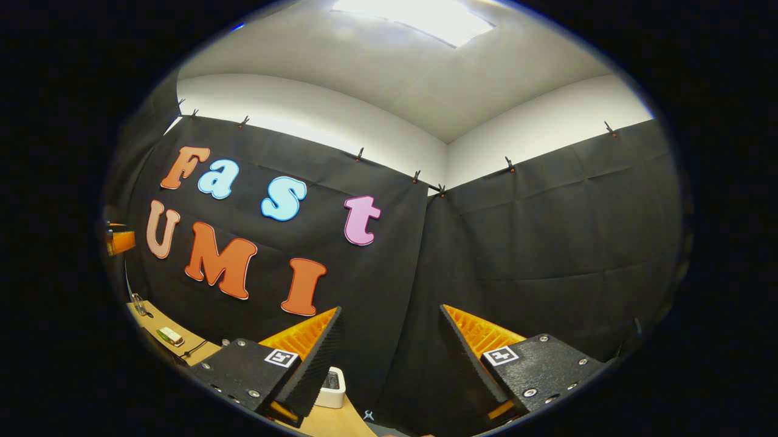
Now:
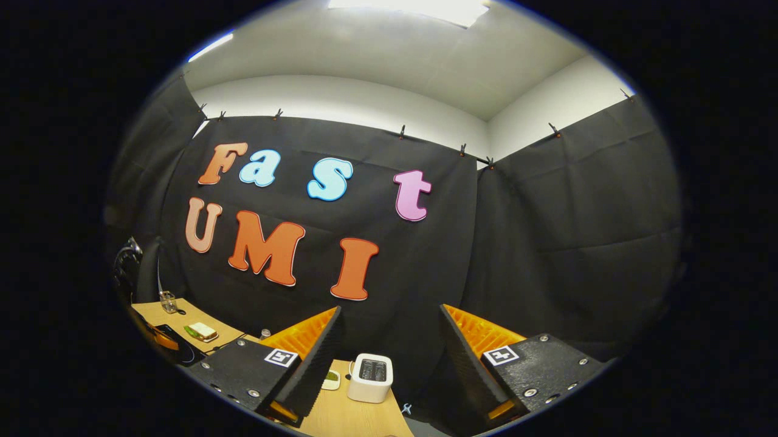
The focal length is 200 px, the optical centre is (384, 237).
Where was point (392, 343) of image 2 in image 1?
[341, 356]
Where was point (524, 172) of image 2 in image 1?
[472, 204]
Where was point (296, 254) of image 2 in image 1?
[249, 269]
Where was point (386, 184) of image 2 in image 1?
[337, 208]
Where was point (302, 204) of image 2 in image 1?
[255, 222]
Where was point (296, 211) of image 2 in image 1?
[249, 228]
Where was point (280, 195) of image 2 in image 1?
[235, 210]
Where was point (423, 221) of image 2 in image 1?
[370, 245]
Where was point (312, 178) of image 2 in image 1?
[267, 196]
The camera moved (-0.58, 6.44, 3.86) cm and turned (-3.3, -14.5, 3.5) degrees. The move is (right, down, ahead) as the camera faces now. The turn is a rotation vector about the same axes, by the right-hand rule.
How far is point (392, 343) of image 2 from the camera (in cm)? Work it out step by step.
Same point in image 1: (341, 356)
Lens distortion: too large to triangulate
Depth by eye ≈ 74.5 cm
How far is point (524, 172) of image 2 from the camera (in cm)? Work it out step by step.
Same point in image 1: (472, 204)
Lens distortion: too large to triangulate
Depth by eye ≈ 67.2 cm
